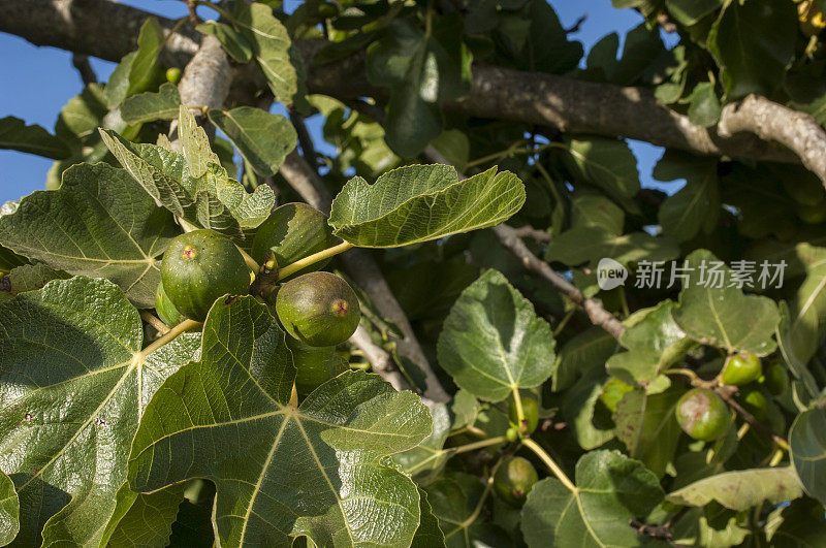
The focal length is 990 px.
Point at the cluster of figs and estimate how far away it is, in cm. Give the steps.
Pixel: (291, 300)
Edges: (167, 249), (357, 321)
Size in pixels = sqrt((357 - 167)^2 + (321 - 249)^2) = 203 px
Real size ≈ 9.1 cm
Depth = focal length * real size / size in pixels = 990 * 9.1 / 203 = 44.4 cm
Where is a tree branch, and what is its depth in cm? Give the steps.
Pixel: (363, 272)
Edges: (289, 155), (446, 400)
Size in pixels = sqrt((446 - 289)^2 + (400 - 155)^2) = 291 px
Real size ≈ 23.3 cm
Depth = focal length * real size / size in pixels = 990 * 23.3 / 291 = 79.3 cm
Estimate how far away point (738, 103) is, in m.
0.829
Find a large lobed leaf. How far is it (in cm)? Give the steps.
Pixel: (422, 205)
Edges: (329, 218), (523, 191)
Size in pixels = sqrt((523 - 329)^2 + (218 - 191)^2) = 196 px
Real size ≈ 8.8 cm
Depth = focal length * real size / size in pixels = 990 * 8.8 / 196 = 44.4 cm
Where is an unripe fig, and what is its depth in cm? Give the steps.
Pixel: (202, 271)
Edges: (166, 292), (239, 251)
Size in pixels = sqrt((239 - 166)^2 + (292 - 251)^2) = 84 px
Real size ≈ 3.7 cm
Depth = focal length * real size / size in pixels = 990 * 3.7 / 84 = 43.6 cm
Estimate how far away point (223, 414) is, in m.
0.430
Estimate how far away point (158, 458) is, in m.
0.412
